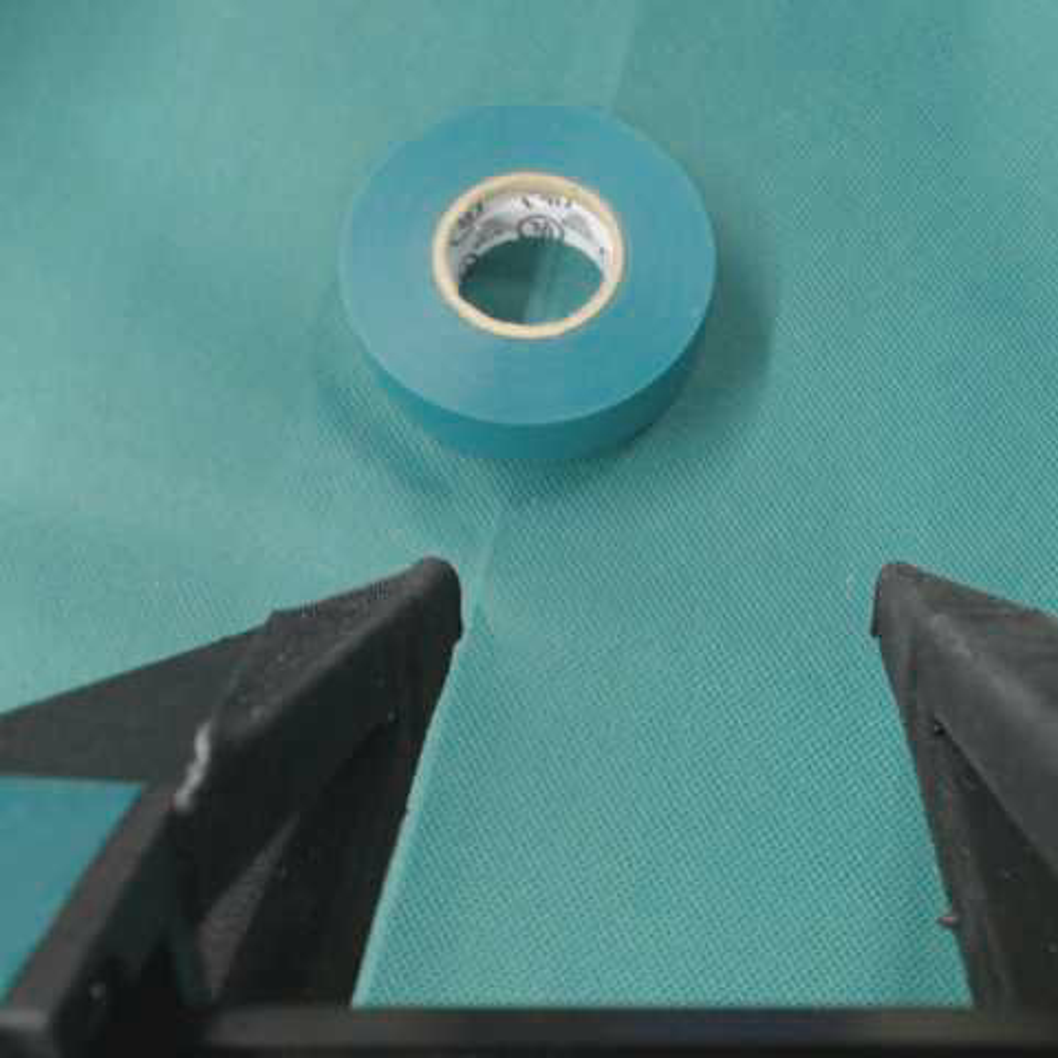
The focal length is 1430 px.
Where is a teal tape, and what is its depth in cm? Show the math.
Pixel: (552, 391)
Edge pixels: (342, 282), (713, 282)
Span in the image = 713 - 342 = 371 px
True span ~ 7.0 cm
Distance = focal length * true span / span in the image = 1430 * 7.0 / 371 = 27.0 cm
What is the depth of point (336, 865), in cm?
12.4
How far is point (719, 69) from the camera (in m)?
0.315
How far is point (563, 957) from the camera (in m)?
0.248
